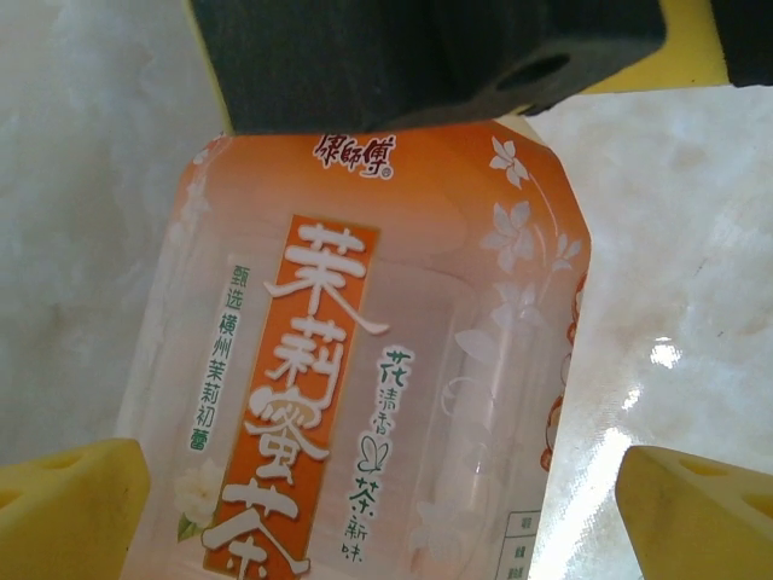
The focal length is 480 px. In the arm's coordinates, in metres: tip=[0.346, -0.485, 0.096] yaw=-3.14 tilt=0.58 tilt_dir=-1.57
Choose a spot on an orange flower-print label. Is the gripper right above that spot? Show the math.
Orange flower-print label: at (259, 534)
Going straight down, the gripper lands at: (382, 467)
Offset right in the picture ≈ -0.022 m
Offset up in the picture ≈ -0.010 m
Picture right, in the arm's axes = (cos(yaw), sin(yaw)) = (cos(-3.14), sin(-3.14)) = (-1.000, -0.002)
Picture up, in the arm's axes = (-sin(yaw), cos(yaw)) = (0.002, -1.000)
Move = offset right × picture right + offset up × picture up = -0.022 × (-1.000, -0.002) + (-0.010) × (0.002, -1.000) = (0.022, 0.010) m
New position = tip + move = (0.346, -0.485) + (0.022, 0.010) = (0.368, -0.475) m
Distance to move = √(0.022² + 0.010²) = 0.024 m
Lined up (within 0.02 m)? 0.024 ≥ 0.02, so no
